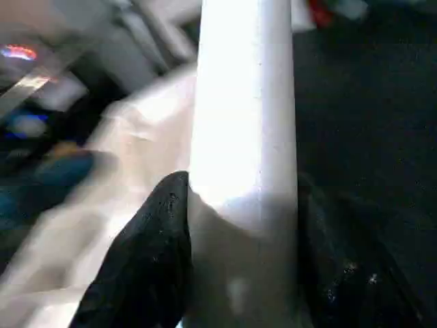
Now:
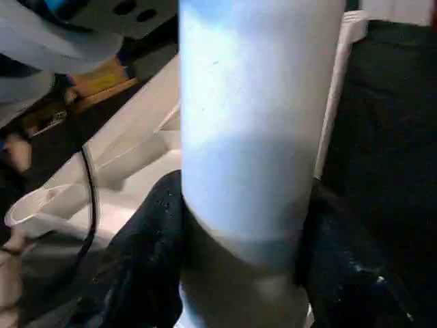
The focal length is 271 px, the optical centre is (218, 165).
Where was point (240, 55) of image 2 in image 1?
out of view
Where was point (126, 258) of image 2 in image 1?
on the gripper
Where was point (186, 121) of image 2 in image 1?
moved
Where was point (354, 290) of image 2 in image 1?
on the gripper
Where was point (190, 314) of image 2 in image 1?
out of view
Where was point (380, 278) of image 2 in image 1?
on the gripper
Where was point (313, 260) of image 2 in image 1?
on the gripper
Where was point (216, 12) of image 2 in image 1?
out of view
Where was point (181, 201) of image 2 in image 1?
on the gripper
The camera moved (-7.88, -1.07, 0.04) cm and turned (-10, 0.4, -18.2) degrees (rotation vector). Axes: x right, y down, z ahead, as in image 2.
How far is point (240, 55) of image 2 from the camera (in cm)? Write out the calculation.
Same point in image 1: out of view, so can't triangulate
Depth ~ 6.3 cm
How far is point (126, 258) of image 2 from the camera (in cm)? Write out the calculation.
Same point in image 1: it moves with the camera, so can't triangulate
Depth ~ 6.2 cm
